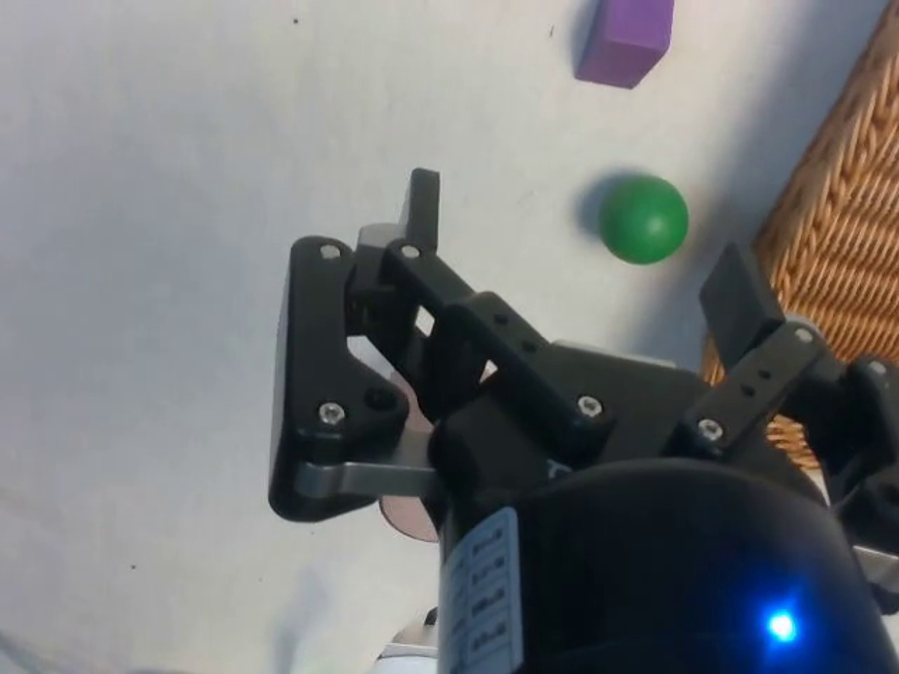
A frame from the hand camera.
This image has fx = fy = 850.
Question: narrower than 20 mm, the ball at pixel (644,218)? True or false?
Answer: false

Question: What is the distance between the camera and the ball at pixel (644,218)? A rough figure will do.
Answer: about 409 mm

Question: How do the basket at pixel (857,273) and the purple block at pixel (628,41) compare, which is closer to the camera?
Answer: the purple block

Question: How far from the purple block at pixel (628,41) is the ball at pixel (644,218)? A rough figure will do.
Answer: about 83 mm

